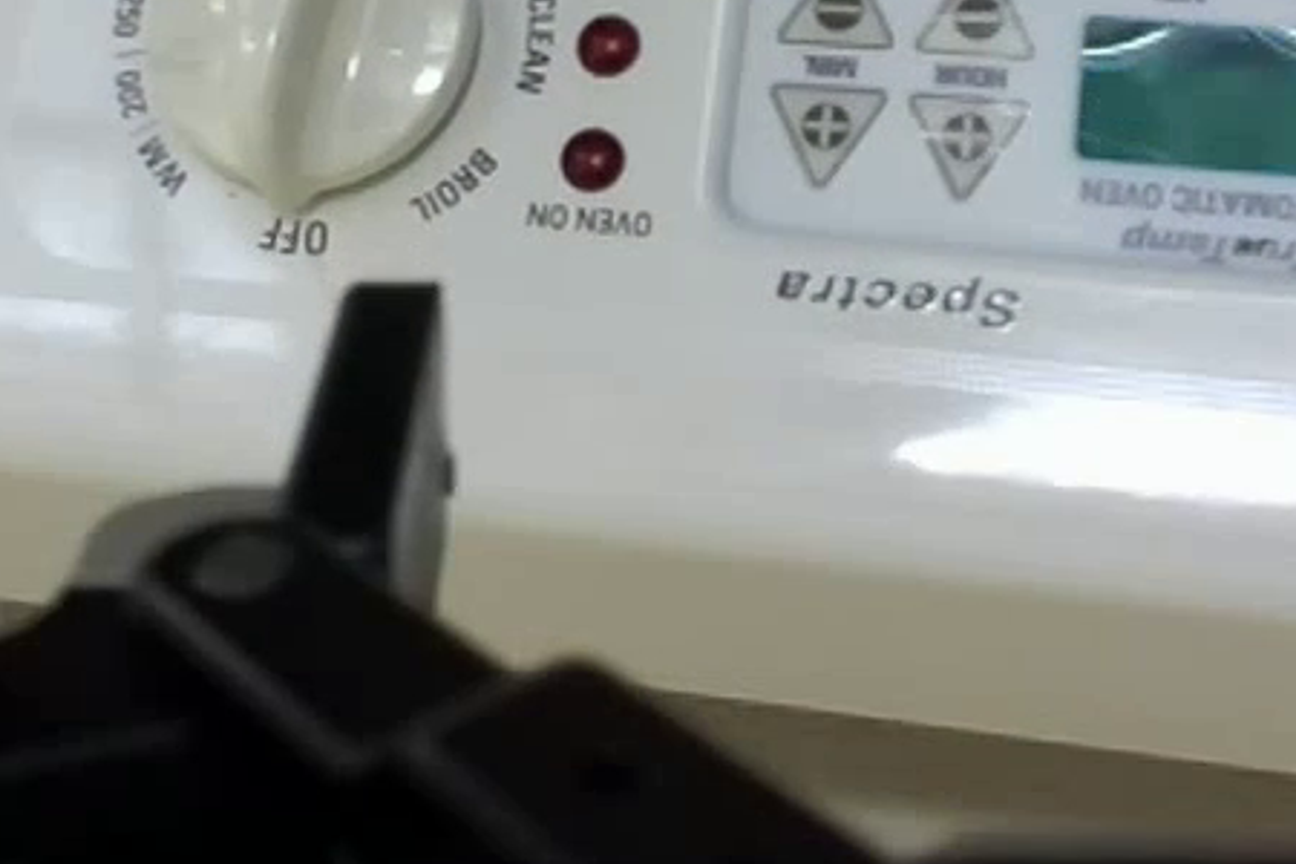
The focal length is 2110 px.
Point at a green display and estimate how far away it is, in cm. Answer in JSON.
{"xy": [1242, 105], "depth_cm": 29.5}
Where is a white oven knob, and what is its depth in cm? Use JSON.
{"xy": [318, 18], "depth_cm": 30.5}
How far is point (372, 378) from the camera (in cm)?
13.9
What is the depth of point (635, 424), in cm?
29.9
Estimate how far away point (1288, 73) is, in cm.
29.5
